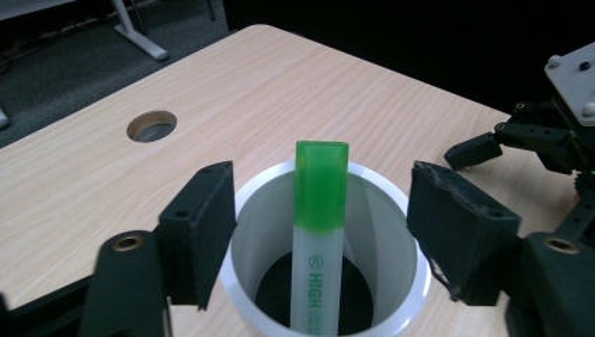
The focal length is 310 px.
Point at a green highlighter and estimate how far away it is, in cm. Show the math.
Position in the image: (320, 232)
Edges: (293, 237), (342, 240)
Apparent size = √((342 - 293)² + (240 - 237)²) = 49 px
Physical size ≈ 2.3 cm
Depth = focal length · physical size / apparent size = 310 · 2.3 / 49 = 14.6 cm
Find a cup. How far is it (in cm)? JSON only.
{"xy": [378, 204], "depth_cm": 15.0}
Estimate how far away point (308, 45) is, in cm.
42.9
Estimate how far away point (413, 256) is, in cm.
12.3
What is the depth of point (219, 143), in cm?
29.7
